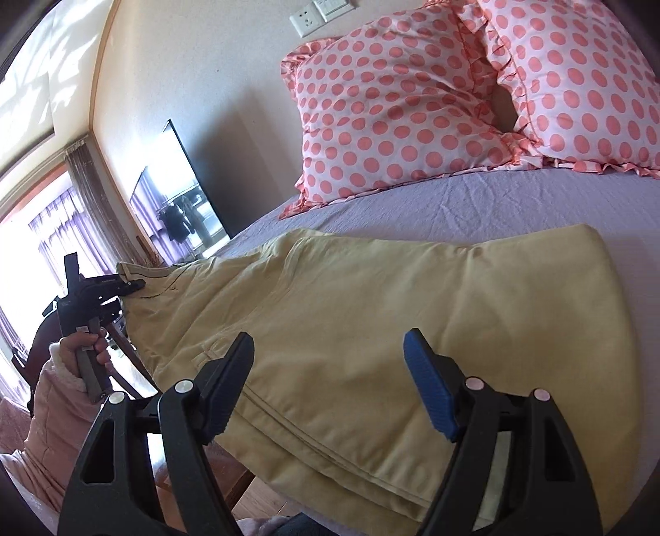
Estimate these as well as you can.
Prompt: Checking: how far is point (x=407, y=135) from my camera right now?
A: 82.8cm
B: 56.0cm
C: 37.9cm
Response: C

Prompt: Checking: how far is point (x=342, y=138) from my camera right now?
A: 66.3cm
B: 44.7cm
Response: B

Prompt: Checking: how far is point (x=469, y=314) from my camera right now?
A: 8.3cm
B: 4.8cm
C: 14.2cm
D: 24.4cm
Response: C

